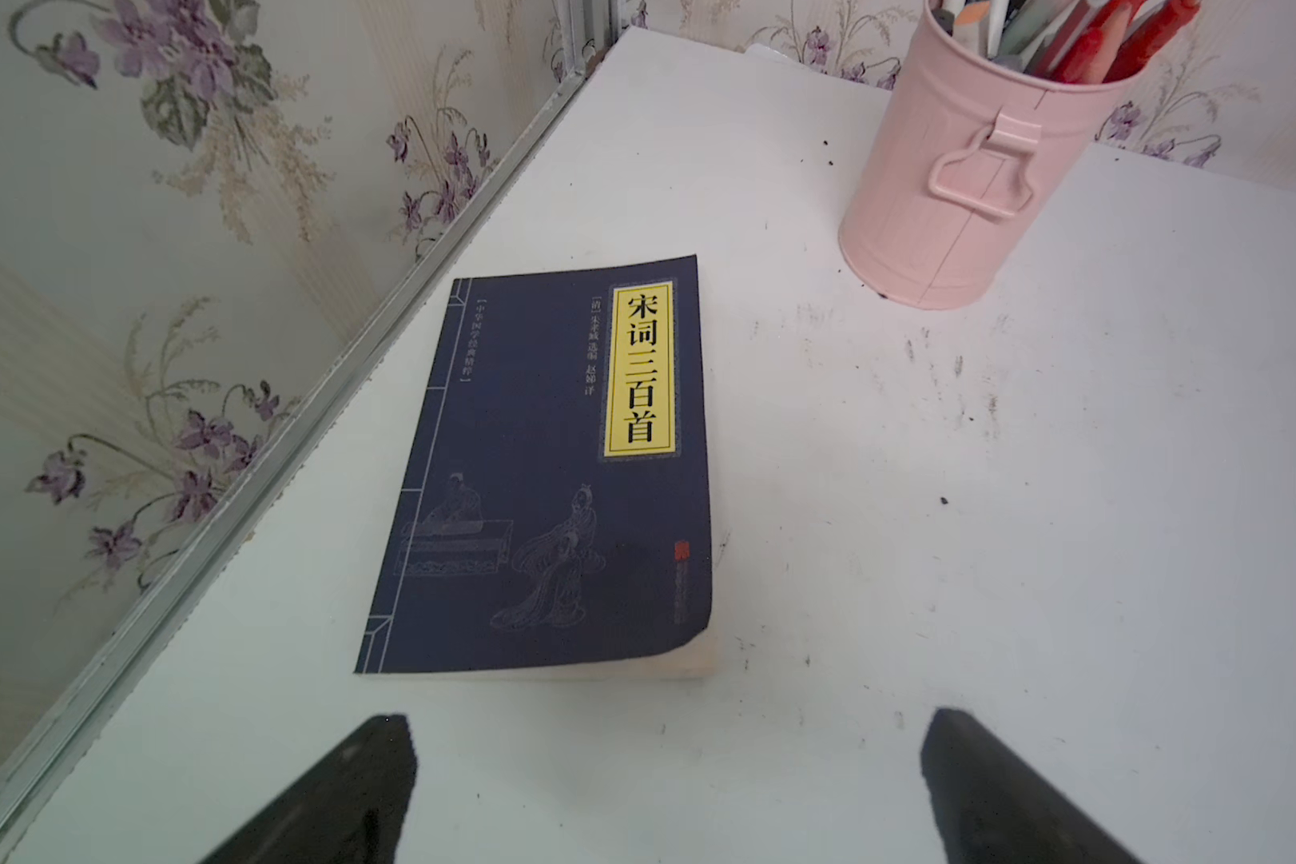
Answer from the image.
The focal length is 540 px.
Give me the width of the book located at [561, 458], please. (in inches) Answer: The true width of the book located at [561, 458] is 5.2 inches.
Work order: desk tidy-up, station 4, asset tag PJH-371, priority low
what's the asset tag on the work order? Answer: Asset tag PJH-371
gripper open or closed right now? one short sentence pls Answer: The gripper is open, with its two fingers wide apart.
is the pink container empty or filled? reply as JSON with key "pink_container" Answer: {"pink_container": "filled"}
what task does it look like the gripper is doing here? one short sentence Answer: It looks like it's lining up to pick up the dark blue book from the white surface.
